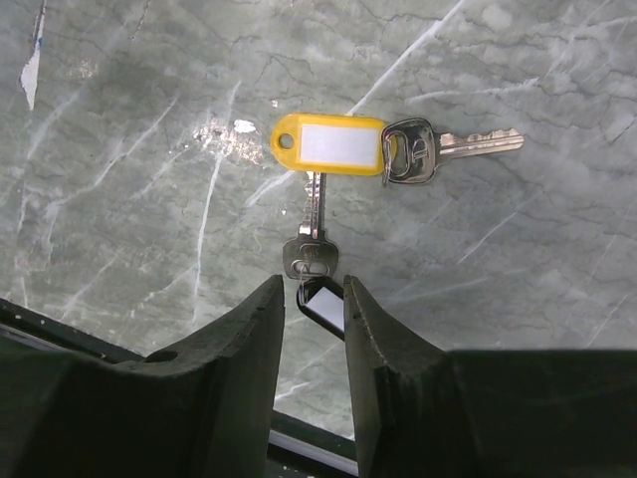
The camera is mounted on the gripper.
(1) How wide is the yellow tag where the fingers would close on it, in mm? Tell me briefly.
Solution: Close to 21 mm.
(2) How much does the yellow tag measure along its longest side, in mm? Tell me briefly.
Solution: 43 mm, roughly.
(3) Depth estimate for the yellow tag, please. Use mm. Tell me briefly.
Solution: Roughly 152 mm.
(4) What's the spatial distance between the yellow tag @ [319, 143] and the silver key @ [412, 163], in mm? Tell me briefly.
Solution: About 37 mm, straight-line.
